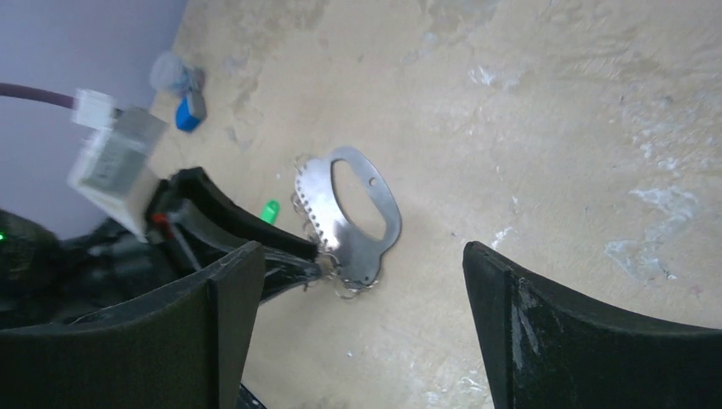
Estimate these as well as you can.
Where along the depth axis is the point at (317, 185), counting from the camera, in centimeters? -> 38.5 centimetres
Along the viewing direction, how far away is the point at (596, 146), in centimeters? -> 24.2 centimetres
I'm trying to tell which is farther from the camera, the point at (205, 198) or the point at (448, 54). -> the point at (448, 54)
Please report the distance between the lens and the point at (475, 145). Give it in centimeters. -> 29.2 centimetres
Estimate the distance between the camera and the point at (148, 152). Give it in centimeters. -> 21.0 centimetres
What depth would a depth sensor at the camera report for the point at (541, 253), in centimeters? -> 24.9 centimetres
If I drew a straight line from the point at (596, 146) to the point at (475, 145), how long would it be, in centimeters? -> 8.3 centimetres
